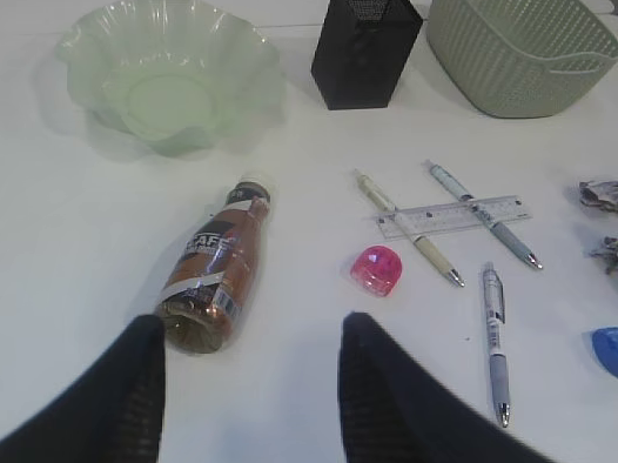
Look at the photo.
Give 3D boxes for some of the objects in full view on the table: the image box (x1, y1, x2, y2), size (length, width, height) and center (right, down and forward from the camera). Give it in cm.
- pink pencil sharpener: [350, 246, 402, 297]; [3.6, 3.3, 2.1]; [5.6, 3.3, 49.6] cm

